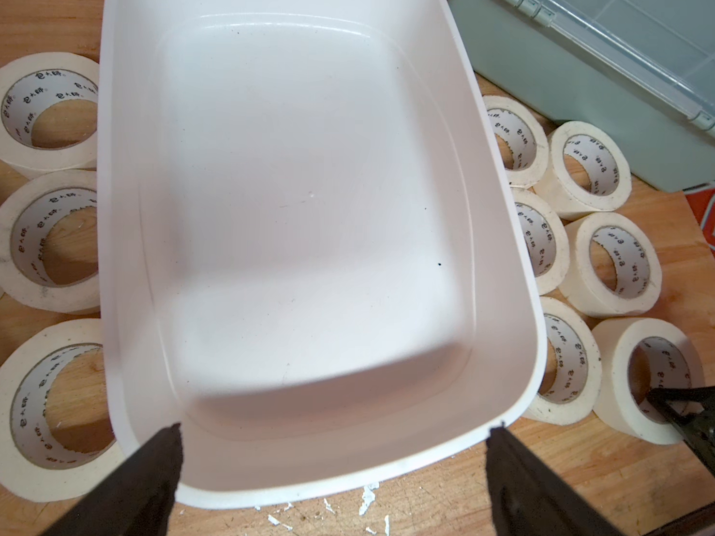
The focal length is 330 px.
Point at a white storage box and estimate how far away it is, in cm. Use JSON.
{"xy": [322, 319], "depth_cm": 31.9}
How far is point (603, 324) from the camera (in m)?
0.371
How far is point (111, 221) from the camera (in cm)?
22.1
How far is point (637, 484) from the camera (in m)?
0.346
